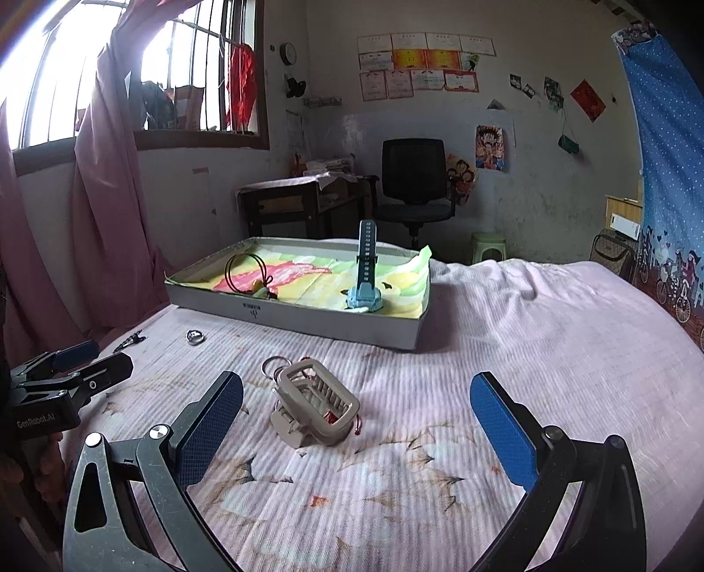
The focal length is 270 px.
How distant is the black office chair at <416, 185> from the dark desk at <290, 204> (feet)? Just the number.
3.4
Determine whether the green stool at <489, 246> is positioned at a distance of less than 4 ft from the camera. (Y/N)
N
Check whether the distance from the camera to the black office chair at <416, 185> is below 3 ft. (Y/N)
N
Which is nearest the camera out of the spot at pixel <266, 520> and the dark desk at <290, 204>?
spot at pixel <266, 520>
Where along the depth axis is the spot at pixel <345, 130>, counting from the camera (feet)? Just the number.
6.2
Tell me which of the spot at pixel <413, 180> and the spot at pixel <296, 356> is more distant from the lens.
spot at pixel <413, 180>
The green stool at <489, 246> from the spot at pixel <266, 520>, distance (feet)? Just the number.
6.0
